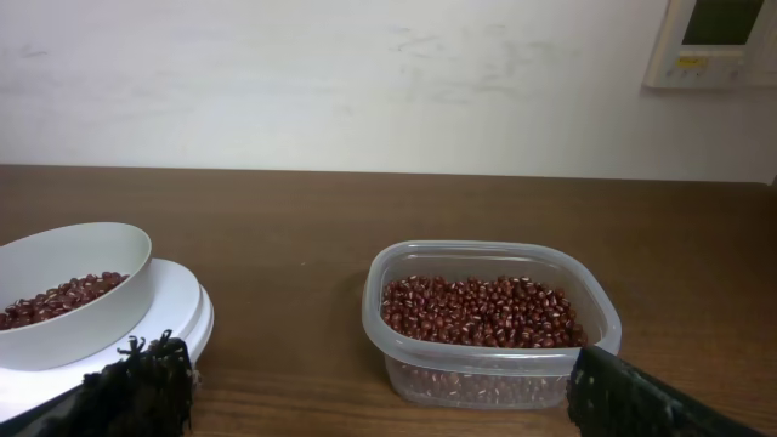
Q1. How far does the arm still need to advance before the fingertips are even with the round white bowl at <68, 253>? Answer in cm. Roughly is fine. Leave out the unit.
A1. 20

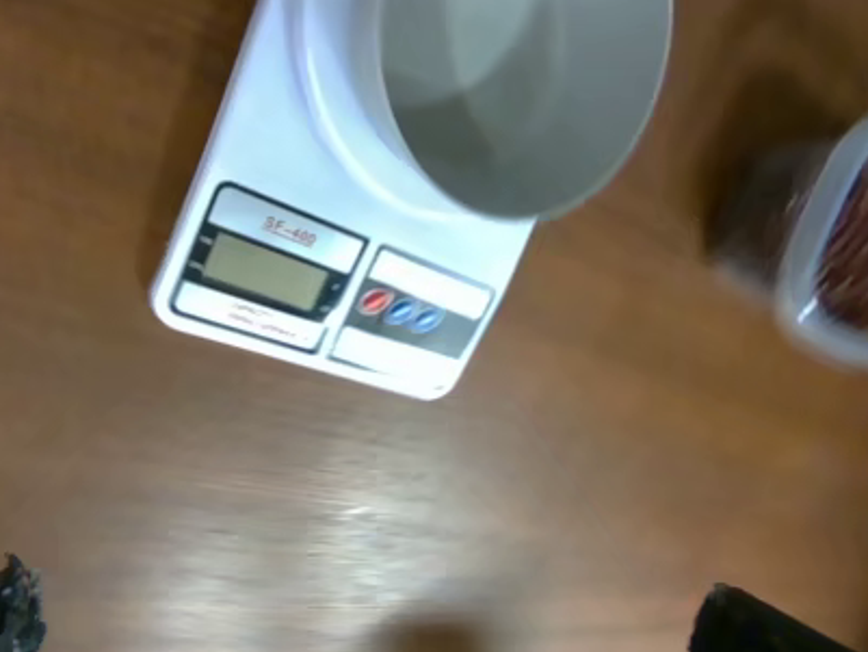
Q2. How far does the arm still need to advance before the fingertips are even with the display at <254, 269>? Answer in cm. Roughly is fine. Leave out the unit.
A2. 20

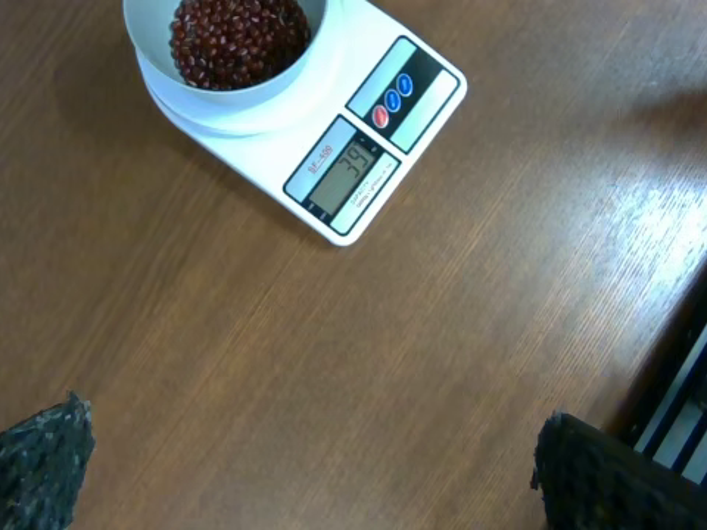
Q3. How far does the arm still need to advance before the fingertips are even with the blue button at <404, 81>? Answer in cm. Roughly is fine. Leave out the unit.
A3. 29

